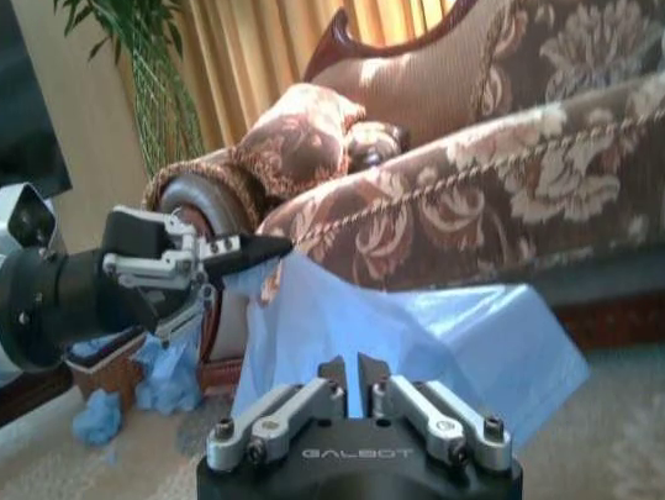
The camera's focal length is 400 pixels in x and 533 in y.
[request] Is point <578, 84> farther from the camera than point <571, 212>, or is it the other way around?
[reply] point <578, 84>
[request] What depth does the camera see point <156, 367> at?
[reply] 54.2 inches
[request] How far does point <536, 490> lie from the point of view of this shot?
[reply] 29.9 inches
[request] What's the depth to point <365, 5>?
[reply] 92.5 inches
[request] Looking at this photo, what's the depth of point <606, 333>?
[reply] 34.0 inches
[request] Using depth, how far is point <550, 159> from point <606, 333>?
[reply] 12.7 inches
